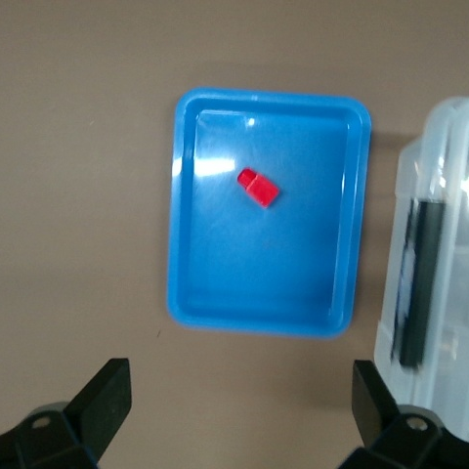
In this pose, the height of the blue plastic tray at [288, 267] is 3.1 cm.
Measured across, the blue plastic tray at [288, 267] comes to 26.7 cm.
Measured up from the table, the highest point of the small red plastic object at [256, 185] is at 2.7 cm.
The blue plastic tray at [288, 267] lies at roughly 56.1 cm from the camera.
